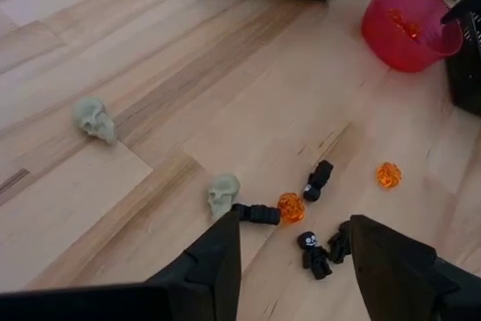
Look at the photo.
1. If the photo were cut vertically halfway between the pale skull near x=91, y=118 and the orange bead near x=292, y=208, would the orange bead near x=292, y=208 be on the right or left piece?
Right.
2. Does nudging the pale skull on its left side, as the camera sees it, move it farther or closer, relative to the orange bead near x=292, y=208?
Closer.
